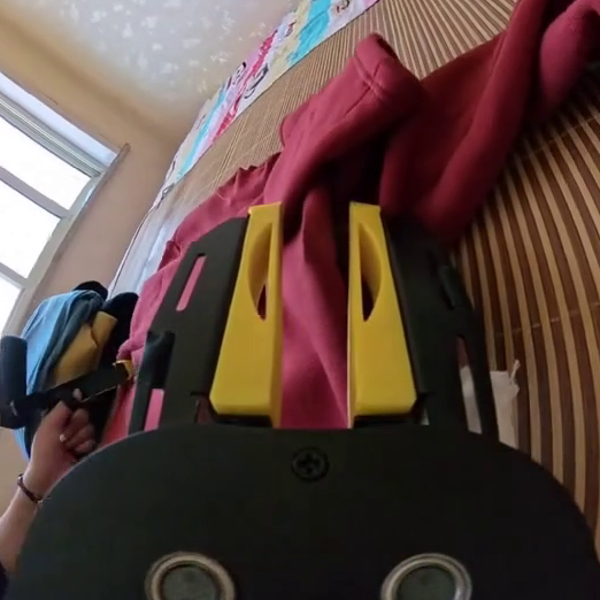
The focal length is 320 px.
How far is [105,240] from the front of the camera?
6.607 ft

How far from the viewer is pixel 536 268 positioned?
0.14 metres

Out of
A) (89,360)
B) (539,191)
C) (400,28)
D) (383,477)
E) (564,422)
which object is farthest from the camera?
(89,360)

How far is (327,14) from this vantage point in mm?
801

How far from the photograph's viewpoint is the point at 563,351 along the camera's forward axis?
0.394 feet

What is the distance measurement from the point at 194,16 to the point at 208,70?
391mm

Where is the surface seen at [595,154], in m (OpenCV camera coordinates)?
(0.170, -0.070, 0.123)

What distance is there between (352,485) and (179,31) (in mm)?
2301

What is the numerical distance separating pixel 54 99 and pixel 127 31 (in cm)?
79.1

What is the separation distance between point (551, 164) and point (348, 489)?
19.9cm

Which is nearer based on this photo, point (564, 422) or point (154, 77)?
point (564, 422)

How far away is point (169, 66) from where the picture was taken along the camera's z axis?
1.70 meters

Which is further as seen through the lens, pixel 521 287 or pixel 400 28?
pixel 400 28

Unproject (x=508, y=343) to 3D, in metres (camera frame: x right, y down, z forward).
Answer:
(0.101, 0.026, 0.142)

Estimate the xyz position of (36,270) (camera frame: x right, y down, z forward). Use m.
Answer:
(-1.859, -0.091, 1.859)

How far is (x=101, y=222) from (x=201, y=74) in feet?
4.11

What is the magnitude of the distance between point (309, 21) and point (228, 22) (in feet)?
2.84

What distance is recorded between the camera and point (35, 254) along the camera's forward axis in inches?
76.53

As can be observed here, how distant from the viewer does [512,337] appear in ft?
0.47

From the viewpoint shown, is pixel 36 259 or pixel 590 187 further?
pixel 36 259

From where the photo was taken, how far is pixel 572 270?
0.13 metres

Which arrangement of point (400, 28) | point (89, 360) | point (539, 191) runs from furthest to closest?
point (89, 360), point (400, 28), point (539, 191)

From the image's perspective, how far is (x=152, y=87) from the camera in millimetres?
1875
